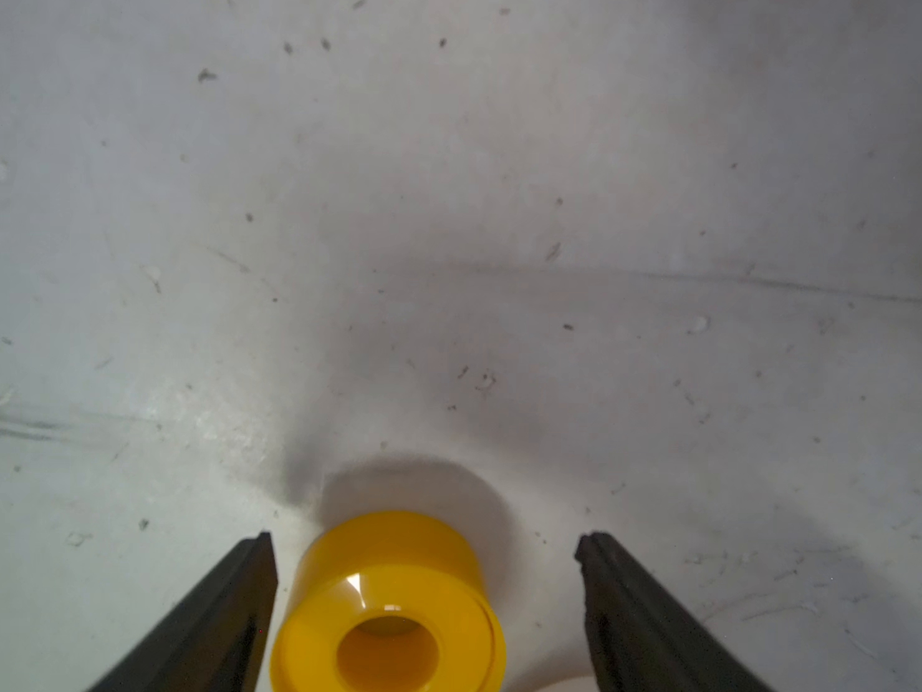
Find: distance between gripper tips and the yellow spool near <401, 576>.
7 mm
